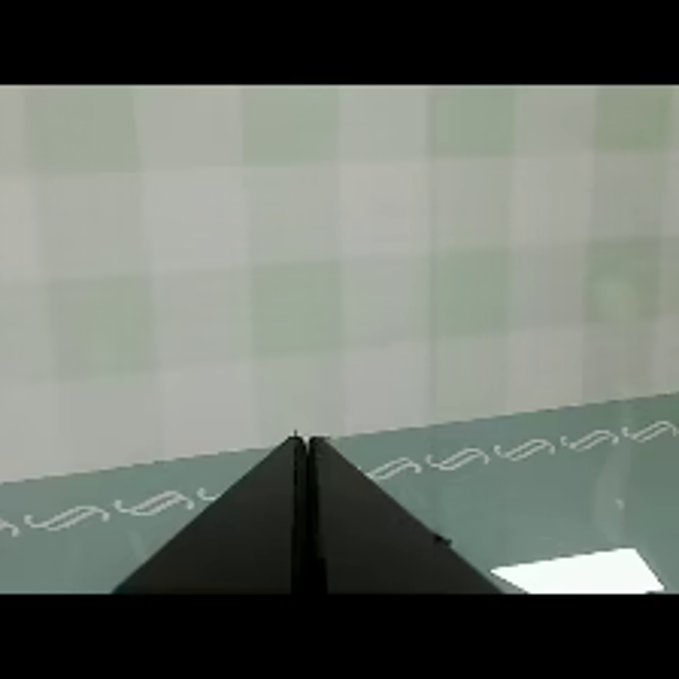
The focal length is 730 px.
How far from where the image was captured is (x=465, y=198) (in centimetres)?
31.6

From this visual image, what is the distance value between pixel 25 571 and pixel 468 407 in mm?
205

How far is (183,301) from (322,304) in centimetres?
5.9

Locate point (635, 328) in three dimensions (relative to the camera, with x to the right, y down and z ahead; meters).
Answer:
(0.155, -0.011, 0.353)

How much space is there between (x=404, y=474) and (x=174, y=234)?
5.91 inches

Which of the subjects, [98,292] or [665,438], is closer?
[98,292]

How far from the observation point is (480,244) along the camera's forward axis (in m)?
0.32

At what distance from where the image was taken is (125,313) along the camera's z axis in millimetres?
290

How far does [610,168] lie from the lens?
0.33m

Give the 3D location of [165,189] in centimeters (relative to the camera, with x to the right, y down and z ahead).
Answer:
(-5.9, -6.3, 28.3)

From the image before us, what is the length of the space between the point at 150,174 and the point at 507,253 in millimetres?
159

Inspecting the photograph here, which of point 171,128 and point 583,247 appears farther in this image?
point 583,247

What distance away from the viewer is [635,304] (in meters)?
0.35

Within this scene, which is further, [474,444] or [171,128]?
[474,444]

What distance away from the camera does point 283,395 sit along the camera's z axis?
0.31 metres

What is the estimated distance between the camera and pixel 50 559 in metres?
0.30

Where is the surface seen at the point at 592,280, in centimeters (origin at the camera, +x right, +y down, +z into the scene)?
(13.0, -3.3, 34.1)

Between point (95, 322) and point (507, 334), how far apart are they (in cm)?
18.2

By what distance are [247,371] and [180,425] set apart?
0.118 feet

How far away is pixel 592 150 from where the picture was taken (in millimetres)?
327

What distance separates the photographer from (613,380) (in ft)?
1.17
